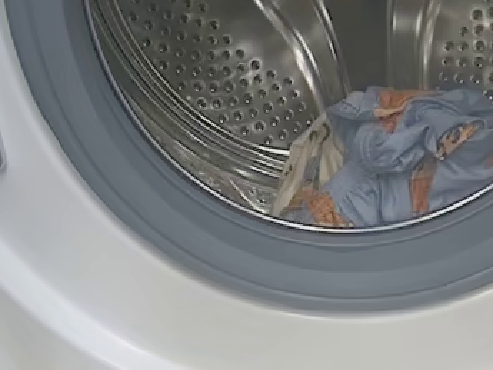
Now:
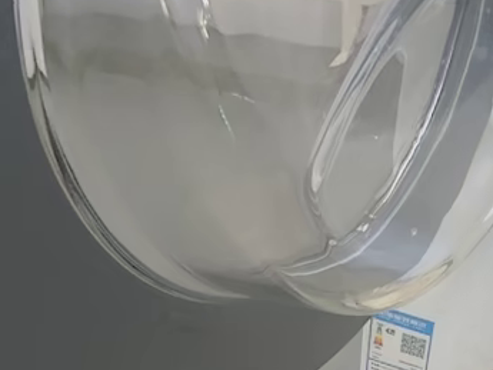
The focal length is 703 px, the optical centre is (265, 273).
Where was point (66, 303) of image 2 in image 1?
out of view
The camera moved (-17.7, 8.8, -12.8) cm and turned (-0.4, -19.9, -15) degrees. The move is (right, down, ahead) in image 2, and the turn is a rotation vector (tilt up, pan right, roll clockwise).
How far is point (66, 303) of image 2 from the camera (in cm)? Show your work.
Match in image 1: out of view, so can't triangulate
Depth by eye ≈ 28.0 cm
